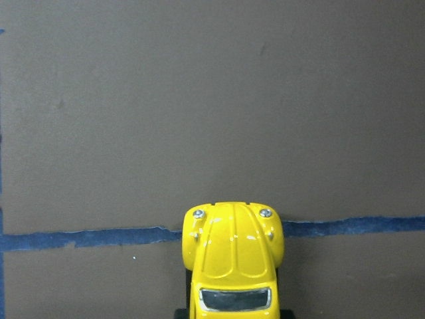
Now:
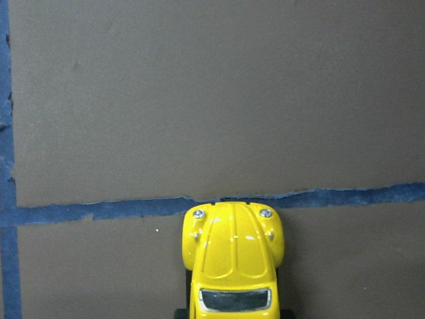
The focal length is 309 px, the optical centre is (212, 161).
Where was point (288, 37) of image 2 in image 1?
[257, 83]
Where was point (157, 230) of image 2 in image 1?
[134, 257]
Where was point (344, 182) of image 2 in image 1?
[305, 215]
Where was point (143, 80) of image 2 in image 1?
[123, 118]
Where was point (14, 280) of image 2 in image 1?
[0, 303]
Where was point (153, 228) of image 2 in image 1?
[130, 255]
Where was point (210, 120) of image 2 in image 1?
[185, 157]
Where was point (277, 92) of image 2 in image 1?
[246, 132]
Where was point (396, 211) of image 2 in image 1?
[350, 241]
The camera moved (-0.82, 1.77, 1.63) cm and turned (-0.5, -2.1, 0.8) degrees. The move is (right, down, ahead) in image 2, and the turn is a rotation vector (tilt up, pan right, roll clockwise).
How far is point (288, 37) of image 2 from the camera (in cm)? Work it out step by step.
In image 1: (257, 83)
Lens distortion: small
With the camera's turn undone = (257, 83) rotated by (0.5, 2.1, -0.8) degrees = (268, 79)
Shift in y = 79 - 37 = 42 px
Pixels from centre = 79 - 161 = -82 px
Depth = (focal length · move down - pixels from centre · move ahead) / shift = (309 · 1.77 - (-82) · 1.63) / 42 = (546.93 - (-133.66)) / 42 = 680.59 / 42 = 16.2 cm
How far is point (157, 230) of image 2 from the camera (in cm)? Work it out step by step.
In image 1: (134, 257)
Lens distortion: small
With the camera's turn undone = (134, 257) rotated by (0.5, 2.1, -0.8) degrees = (147, 254)
Shift in y = 254 - 230 = 24 px
Pixels from centre = 254 - 161 = 93 px
Depth = (focal length · move down - pixels from centre · move ahead) / shift = (309 · 1.77 - 93 · 1.63) / 24 = (546.93 - 151.59) / 24 = 395.34 / 24 = 16.5 cm
